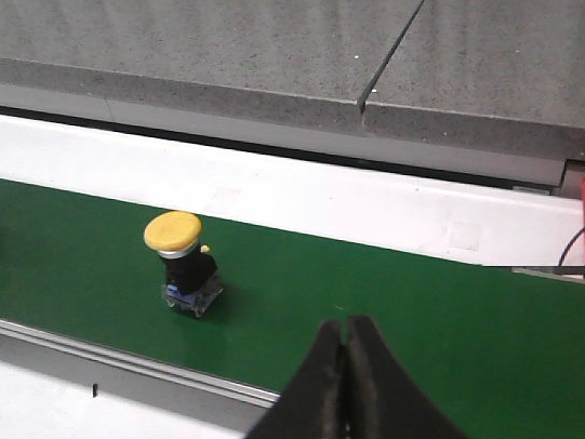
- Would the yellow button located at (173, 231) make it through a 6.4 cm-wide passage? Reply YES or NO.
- YES
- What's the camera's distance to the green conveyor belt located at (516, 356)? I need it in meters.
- The green conveyor belt located at (516, 356) lies at roughly 0.358 m from the camera.
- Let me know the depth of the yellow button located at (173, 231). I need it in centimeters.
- The depth of the yellow button located at (173, 231) is 36.6 cm.
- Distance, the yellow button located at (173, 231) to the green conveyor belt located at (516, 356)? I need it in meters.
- The Euclidean distance from the yellow button located at (173, 231) to the green conveyor belt located at (516, 356) measures 0.247 m.
